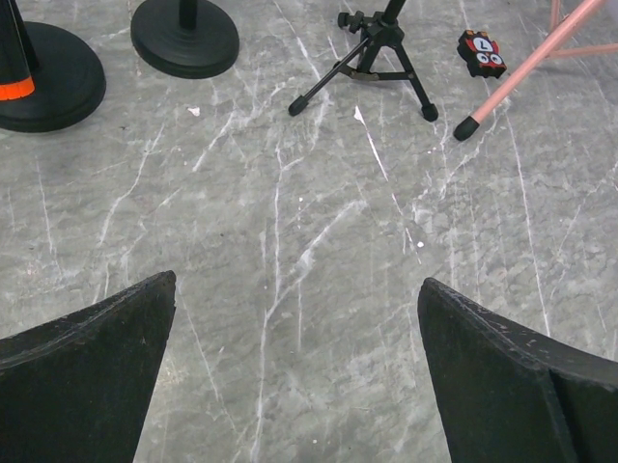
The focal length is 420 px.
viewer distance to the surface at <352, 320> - 0.36 metres
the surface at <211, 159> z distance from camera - 0.39 metres
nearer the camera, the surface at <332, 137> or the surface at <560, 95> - the surface at <332, 137>
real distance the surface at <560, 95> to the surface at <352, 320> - 0.49 metres
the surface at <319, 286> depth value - 0.37 metres
